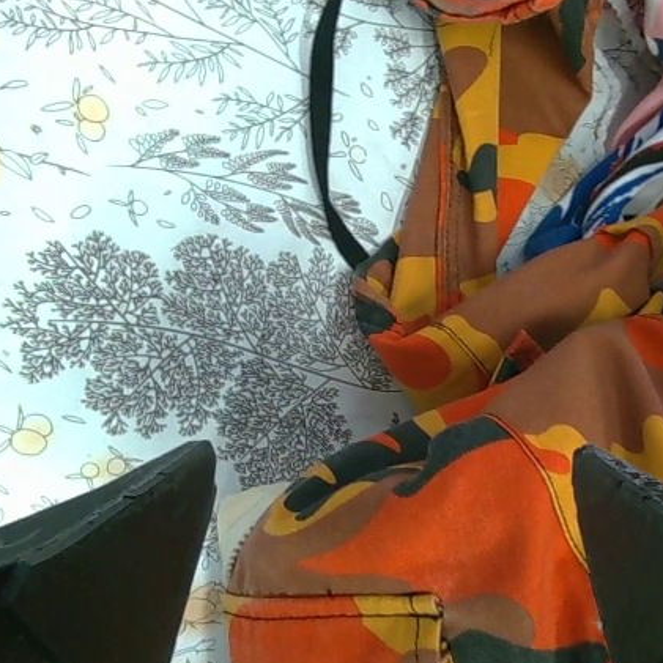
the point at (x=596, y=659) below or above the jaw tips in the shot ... Below.
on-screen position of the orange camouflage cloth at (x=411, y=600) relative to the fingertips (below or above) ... Below.
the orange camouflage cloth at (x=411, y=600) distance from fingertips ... 6 cm.
